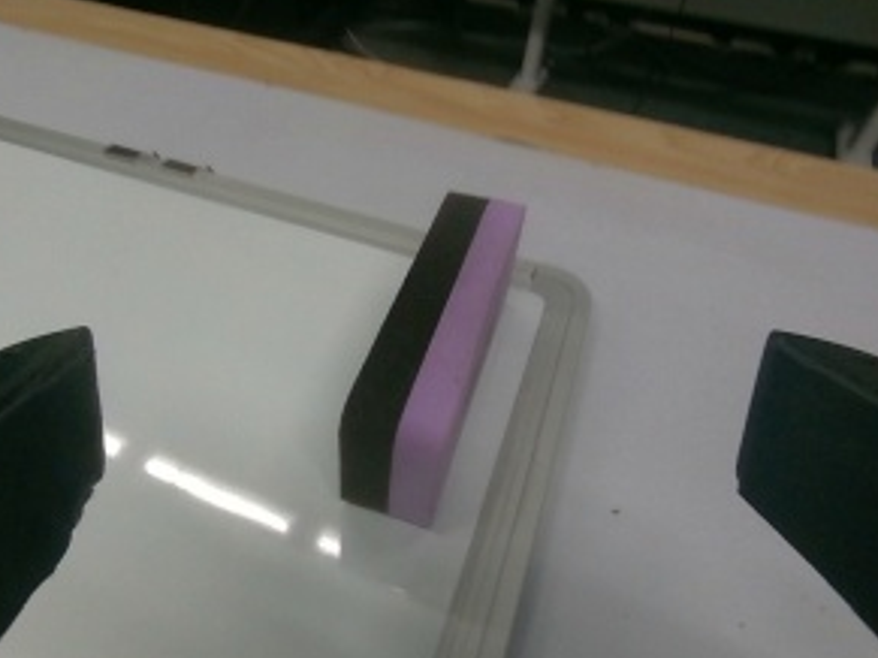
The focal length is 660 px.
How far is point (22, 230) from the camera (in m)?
0.292
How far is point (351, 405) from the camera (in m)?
0.174
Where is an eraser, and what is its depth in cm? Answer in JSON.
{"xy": [417, 378], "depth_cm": 17.7}
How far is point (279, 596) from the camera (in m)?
0.186
